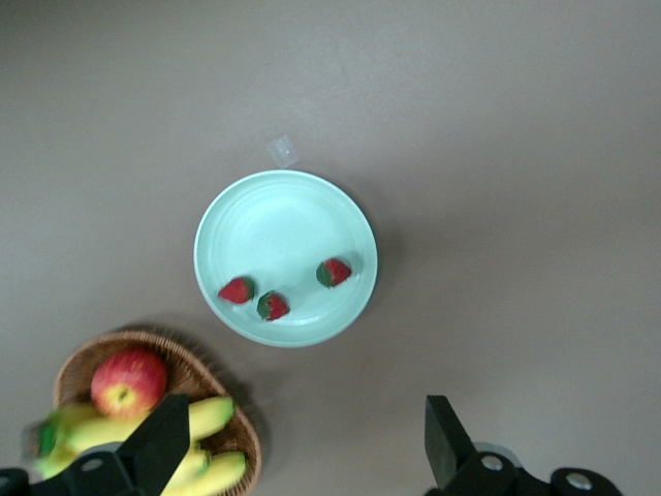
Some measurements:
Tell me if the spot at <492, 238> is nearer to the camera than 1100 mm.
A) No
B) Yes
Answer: B)
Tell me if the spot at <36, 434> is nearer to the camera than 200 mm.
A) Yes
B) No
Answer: B)
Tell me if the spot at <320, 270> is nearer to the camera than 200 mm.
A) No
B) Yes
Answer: A)
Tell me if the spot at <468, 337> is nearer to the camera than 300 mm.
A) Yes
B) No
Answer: B)
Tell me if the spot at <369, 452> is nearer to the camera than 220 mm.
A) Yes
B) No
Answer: B)
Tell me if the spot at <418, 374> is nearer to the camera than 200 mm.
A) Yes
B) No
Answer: B)
